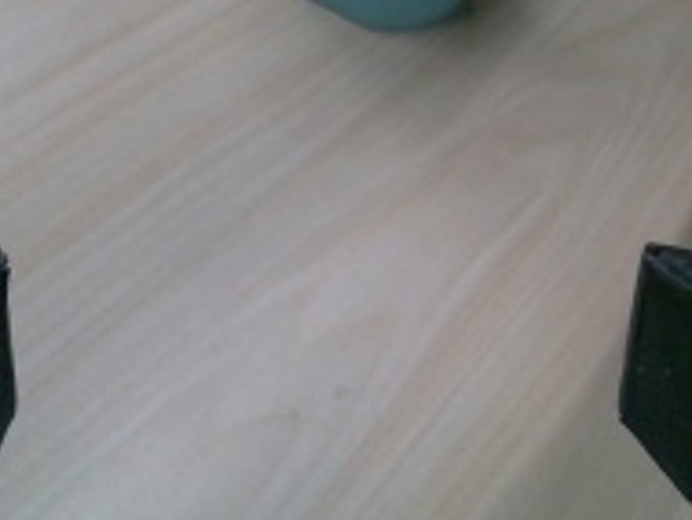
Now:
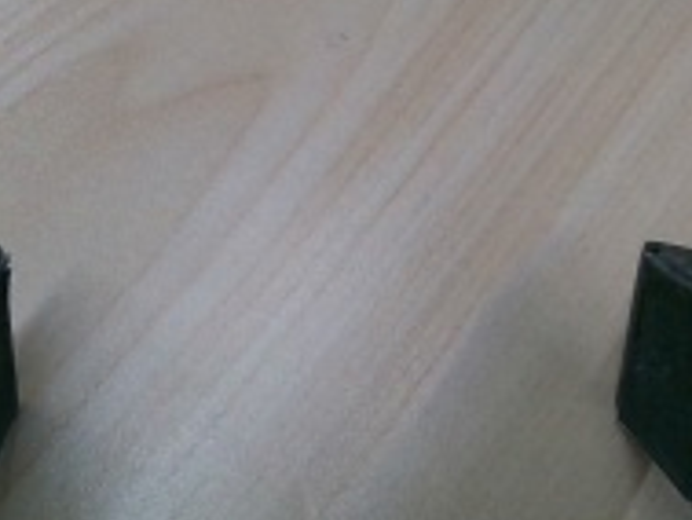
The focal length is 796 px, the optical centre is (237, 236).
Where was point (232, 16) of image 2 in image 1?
[279, 366]
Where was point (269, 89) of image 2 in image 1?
[299, 422]
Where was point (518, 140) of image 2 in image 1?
[443, 471]
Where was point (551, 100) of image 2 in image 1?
[465, 444]
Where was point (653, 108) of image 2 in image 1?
[525, 453]
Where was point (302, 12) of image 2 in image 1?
[322, 367]
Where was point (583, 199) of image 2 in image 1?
[477, 514]
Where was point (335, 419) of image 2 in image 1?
out of view
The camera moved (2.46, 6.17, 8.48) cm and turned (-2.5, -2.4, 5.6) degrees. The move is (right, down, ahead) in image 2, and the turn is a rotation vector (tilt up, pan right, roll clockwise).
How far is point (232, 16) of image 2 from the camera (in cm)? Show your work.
Match in image 1: (279, 366)
Lens distortion: small
Without the rotation = (279, 366) rotated by (2.5, 2.4, -5.6) degrees = (323, 325)
Shift in y = 325 - 16 = 309 px
Pixels from centre = 325 - 236 = 89 px
Depth = (focal length * move down - pixels from centre * move ahead) / shift = (796 * 6.17 - 89 * 8.48) / 309 = (4911.32 - 754.72) / 309 = 4156.6 / 309 = 13.5 cm
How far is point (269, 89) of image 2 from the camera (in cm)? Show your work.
Match in image 1: (299, 422)
Lens distortion: small
Without the rotation = (299, 422) rotated by (2.5, 2.4, -5.6) degrees = (348, 378)
Shift in y = 378 - 89 = 289 px
Pixels from centre = 378 - 236 = 142 px
Depth = (focal length * move down - pixels from centre * move ahead) / shift = (796 * 6.17 - 142 * 8.48) / 289 = (4911.32 - 1204.16) / 289 = 3707.16 / 289 = 12.8 cm
